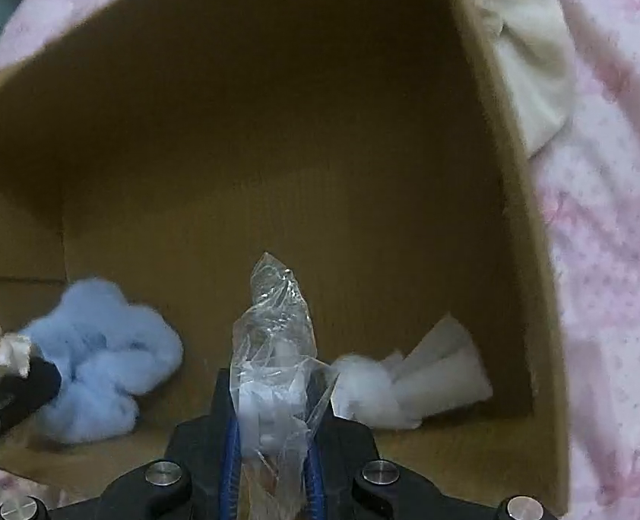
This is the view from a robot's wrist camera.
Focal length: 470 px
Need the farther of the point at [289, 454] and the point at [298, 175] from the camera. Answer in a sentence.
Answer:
The point at [298, 175] is more distant.
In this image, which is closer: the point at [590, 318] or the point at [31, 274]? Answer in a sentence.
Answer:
Pretty sure it's the point at [590, 318].
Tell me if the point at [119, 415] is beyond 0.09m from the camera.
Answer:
Yes.
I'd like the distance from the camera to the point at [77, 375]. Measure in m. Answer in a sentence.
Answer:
The depth is 0.212m.
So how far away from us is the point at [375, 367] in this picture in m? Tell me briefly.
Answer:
0.185m from the camera.
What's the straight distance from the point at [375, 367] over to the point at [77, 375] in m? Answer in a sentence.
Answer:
That's roughly 0.150m.
